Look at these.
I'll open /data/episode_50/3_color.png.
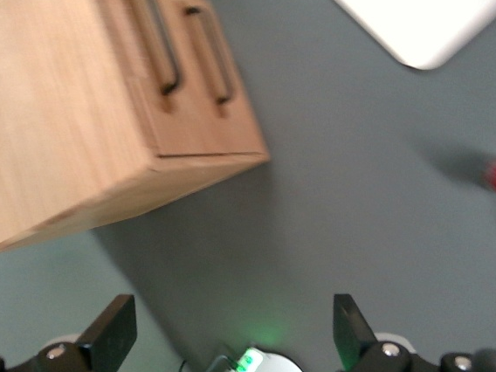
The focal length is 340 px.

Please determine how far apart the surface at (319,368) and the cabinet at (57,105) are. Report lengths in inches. About 25.4 in apart.
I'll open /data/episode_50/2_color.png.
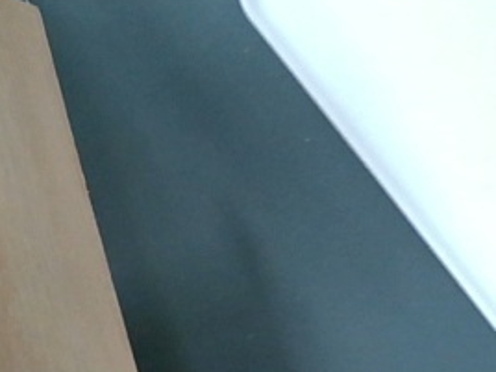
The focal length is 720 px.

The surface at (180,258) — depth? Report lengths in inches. The surface at (180,258) sits about 16.2 in away.
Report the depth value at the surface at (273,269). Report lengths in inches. 15.3 in from the camera.
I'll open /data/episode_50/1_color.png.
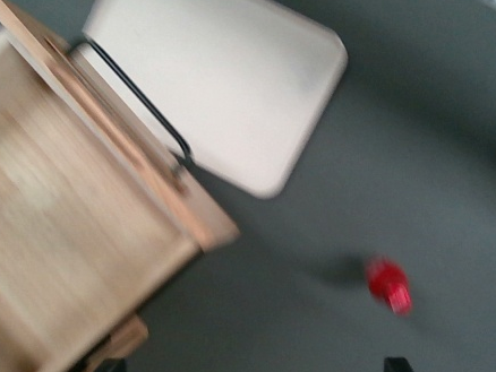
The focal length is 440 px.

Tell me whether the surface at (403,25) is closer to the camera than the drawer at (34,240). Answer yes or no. no
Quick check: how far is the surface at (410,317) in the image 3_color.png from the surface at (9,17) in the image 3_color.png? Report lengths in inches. I'd say 28.5 in.
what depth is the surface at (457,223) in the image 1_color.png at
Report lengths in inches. About 25.4 in.
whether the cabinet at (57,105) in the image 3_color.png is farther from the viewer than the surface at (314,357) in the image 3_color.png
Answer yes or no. no
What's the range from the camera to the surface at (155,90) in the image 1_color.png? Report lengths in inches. Close to 27.7 in.
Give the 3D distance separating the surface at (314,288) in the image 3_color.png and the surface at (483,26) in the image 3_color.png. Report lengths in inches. 20.0 in
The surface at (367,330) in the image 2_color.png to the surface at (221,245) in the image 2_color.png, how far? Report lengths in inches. Straight line: 3.7 in.
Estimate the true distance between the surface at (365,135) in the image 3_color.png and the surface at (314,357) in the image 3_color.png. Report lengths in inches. Just about 17.5 in.
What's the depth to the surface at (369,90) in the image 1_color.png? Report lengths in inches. Estimated at 26.1 in.
